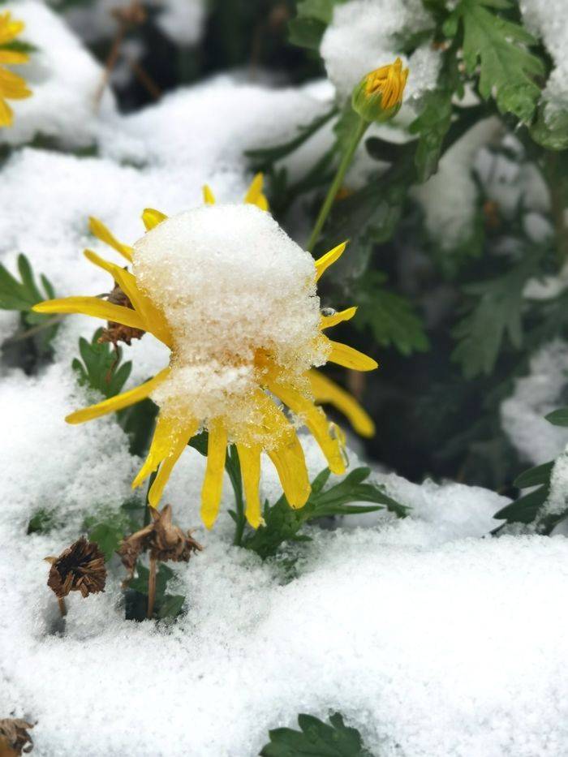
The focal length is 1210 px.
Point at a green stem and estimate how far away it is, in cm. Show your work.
Location: (338, 181)
Edges: (309, 251), (363, 119)
Size in pixels = sqrt((363 - 309)^2 + (251 - 119)^2) = 143 px
True size ≈ 2.5 cm
Distance from the camera = focal length * true size / size in pixels = 1210 * 2.5 / 143 = 21.2 cm
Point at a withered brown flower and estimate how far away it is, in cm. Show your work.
Location: (158, 541)
Edges: (118, 551), (191, 534)
Size in pixels = sqrt((191 - 118)^2 + (551 - 534)^2) = 75 px
True size ≈ 1.1 cm
Distance from the camera = focal length * true size / size in pixels = 1210 * 1.1 / 75 = 17.7 cm
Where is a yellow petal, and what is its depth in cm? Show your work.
Location: (286, 453)
Edges: (263, 392), (303, 506)
Size in pixels = sqrt((303 - 263)^2 + (506 - 392)^2) = 121 px
True size ≈ 1.8 cm
Distance from the camera = focal length * true size / size in pixels = 1210 * 1.8 / 121 = 18.0 cm
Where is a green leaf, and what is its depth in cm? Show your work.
Location: (320, 508)
Edges: (245, 539), (381, 487)
Size in pixels = sqrt((381 - 245)^2 + (539 - 487)^2) = 146 px
True size ≈ 2.4 cm
Distance from the camera = focal length * true size / size in pixels = 1210 * 2.4 / 146 = 19.9 cm
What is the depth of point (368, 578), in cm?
18.6
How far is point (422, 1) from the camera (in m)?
0.226
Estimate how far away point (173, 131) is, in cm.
27.8
